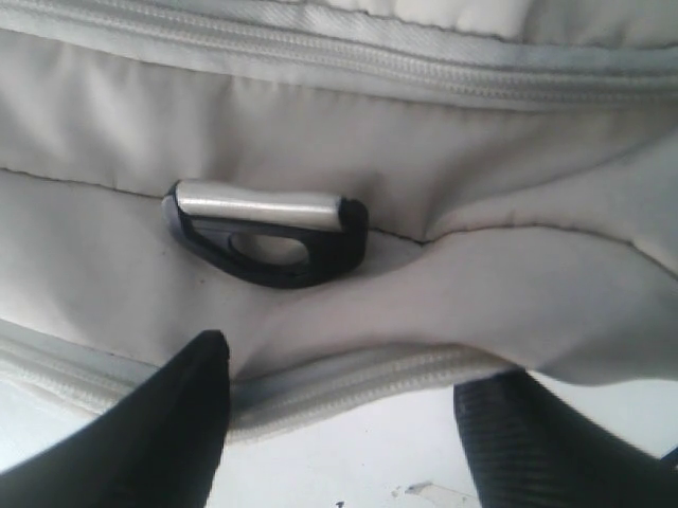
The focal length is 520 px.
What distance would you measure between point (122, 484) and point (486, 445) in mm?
66

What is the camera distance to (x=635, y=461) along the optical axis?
0.07m

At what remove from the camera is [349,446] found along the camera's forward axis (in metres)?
0.27

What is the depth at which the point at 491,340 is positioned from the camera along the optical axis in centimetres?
10.3

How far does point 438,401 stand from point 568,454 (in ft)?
0.63

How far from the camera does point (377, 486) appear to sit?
27.3cm

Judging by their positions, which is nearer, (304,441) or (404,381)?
(404,381)

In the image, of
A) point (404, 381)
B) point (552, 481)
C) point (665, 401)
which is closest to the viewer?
point (552, 481)

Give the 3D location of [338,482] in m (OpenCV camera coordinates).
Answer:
(0.001, 0.133, 0.277)

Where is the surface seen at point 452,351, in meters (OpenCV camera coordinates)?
(0.023, 0.025, 0.106)

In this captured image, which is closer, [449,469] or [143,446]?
[143,446]

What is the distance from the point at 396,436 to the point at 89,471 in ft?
0.72

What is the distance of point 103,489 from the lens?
62 mm

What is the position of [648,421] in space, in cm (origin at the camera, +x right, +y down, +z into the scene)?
(13.4, 8.2, 22.6)

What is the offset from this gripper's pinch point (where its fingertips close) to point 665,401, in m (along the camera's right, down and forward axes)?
(0.137, 0.041, 0.103)

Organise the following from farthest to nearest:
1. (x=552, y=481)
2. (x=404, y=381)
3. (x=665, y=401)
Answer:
(x=665, y=401) > (x=404, y=381) > (x=552, y=481)

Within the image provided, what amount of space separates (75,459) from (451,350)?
0.225 ft

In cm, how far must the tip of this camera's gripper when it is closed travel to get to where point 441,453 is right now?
16.9

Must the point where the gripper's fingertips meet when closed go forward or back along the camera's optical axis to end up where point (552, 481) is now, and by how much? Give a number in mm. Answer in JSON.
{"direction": "back", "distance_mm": 48}

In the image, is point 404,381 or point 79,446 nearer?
point 79,446

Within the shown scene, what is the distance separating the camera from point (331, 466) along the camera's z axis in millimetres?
276

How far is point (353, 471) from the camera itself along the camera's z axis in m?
0.27

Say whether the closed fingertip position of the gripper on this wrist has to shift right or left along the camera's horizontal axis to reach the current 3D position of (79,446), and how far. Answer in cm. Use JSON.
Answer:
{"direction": "left", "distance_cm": 3.7}

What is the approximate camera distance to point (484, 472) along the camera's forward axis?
3.99 inches

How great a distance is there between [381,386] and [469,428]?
2.2 centimetres

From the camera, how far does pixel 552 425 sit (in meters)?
0.08
